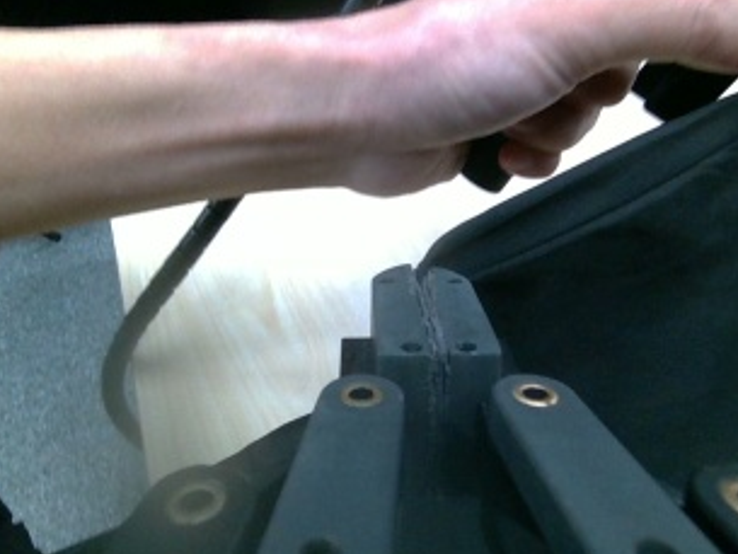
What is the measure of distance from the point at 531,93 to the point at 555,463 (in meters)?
0.105

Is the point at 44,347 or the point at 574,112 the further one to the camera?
the point at 44,347

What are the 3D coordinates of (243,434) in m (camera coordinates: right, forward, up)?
(-0.055, 0.230, -0.069)

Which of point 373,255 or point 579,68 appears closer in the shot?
point 579,68

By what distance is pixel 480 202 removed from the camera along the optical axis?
0.326 metres

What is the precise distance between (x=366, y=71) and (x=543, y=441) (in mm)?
105

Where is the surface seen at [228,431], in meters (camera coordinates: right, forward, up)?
(-0.062, 0.232, -0.068)

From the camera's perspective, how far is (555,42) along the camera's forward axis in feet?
0.424

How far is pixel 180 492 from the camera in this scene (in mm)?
56

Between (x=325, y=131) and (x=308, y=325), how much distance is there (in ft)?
0.475

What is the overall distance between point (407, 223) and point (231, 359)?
13.0cm

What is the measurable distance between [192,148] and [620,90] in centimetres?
13.2

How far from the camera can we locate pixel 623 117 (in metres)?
0.375

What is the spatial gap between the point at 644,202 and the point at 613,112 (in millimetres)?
254

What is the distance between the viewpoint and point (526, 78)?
0.435 feet

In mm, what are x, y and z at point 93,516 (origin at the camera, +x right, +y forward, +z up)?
(-469, 889, -408)

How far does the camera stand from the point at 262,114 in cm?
13.8

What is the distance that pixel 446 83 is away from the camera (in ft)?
0.439

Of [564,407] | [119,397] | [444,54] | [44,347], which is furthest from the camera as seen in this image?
[44,347]

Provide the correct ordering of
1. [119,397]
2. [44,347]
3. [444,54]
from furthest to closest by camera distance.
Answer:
1. [44,347]
2. [119,397]
3. [444,54]

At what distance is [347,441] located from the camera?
6.1 centimetres

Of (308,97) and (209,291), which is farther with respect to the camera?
(209,291)

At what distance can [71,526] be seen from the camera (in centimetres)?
87.4
